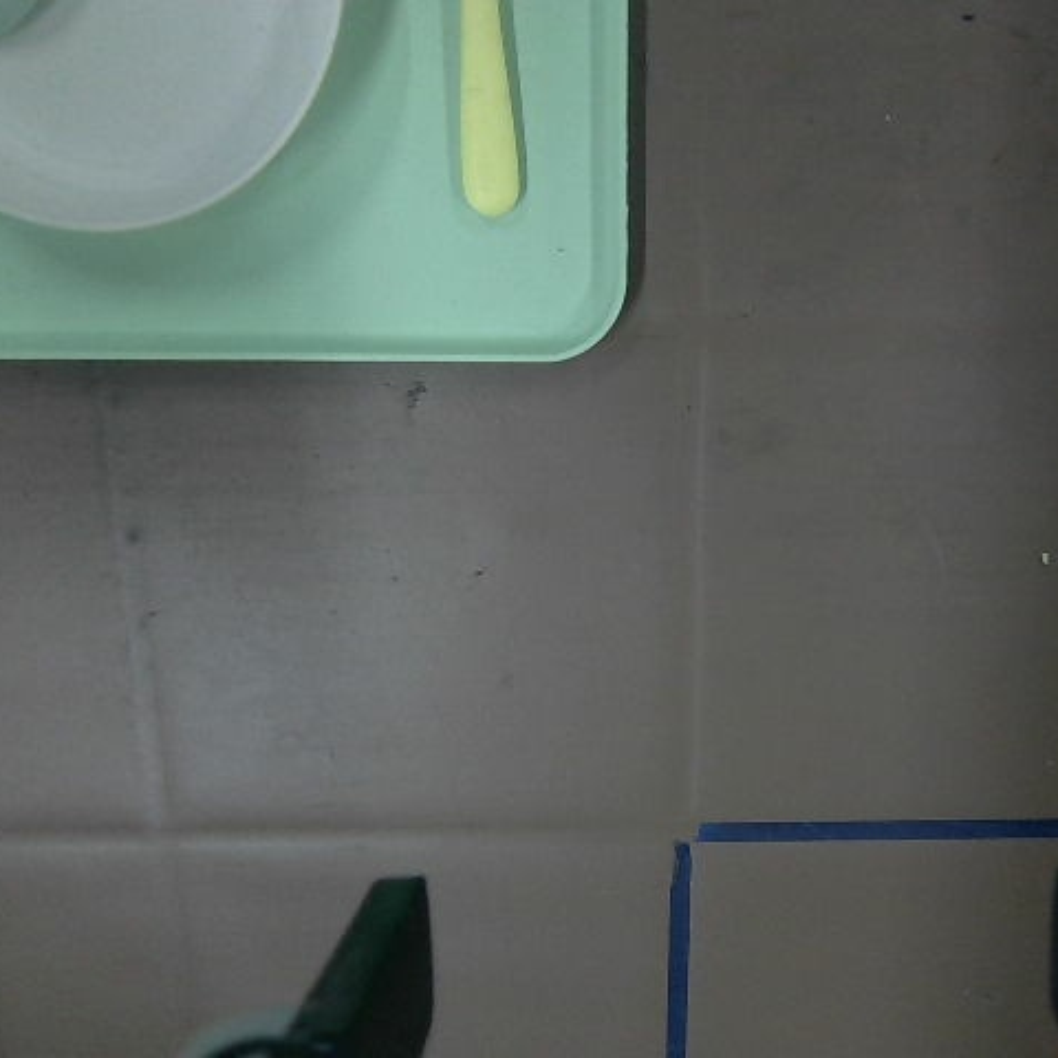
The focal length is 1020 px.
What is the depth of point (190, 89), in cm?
39.8
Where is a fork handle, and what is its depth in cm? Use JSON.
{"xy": [486, 111], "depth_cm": 40.0}
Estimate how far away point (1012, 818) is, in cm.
49.1
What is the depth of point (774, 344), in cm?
43.1
